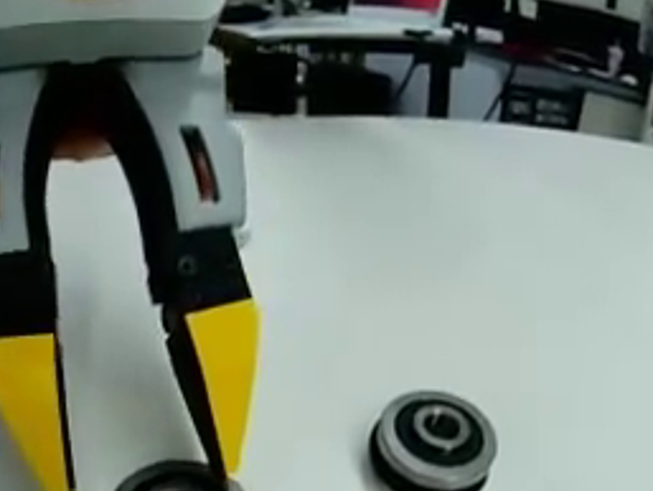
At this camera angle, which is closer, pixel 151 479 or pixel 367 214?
pixel 151 479

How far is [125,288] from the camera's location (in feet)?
0.864

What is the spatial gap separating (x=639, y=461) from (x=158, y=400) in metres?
0.201

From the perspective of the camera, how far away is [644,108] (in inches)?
77.37

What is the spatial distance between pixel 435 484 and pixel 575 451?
77 mm

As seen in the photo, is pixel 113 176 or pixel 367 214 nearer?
pixel 367 214

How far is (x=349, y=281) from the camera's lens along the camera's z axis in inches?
11.32

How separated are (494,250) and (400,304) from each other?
4.23 inches

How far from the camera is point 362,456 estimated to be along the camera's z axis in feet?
0.585

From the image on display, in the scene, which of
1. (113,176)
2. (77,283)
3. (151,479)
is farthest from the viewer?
(113,176)

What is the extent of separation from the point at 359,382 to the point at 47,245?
0.441 ft

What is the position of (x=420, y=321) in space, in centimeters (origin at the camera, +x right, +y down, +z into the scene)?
(4.6, 3.6, 25.9)

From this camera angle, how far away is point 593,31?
2.345m

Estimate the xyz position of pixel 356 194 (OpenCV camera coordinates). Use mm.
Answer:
(24, -39, 407)

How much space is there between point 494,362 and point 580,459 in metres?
0.063

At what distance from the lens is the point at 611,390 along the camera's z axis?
227 mm

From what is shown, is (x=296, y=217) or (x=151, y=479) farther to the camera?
(x=296, y=217)

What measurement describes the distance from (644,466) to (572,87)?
2.027m

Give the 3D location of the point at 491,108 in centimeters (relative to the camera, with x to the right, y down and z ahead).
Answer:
(60.8, -51.2, 186.3)

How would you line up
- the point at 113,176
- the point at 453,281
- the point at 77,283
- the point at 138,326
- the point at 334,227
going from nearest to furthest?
the point at 138,326, the point at 77,283, the point at 453,281, the point at 334,227, the point at 113,176

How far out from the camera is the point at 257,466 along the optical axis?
0.554 ft

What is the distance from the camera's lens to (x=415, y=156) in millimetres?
516

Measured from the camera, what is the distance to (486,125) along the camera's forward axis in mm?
694
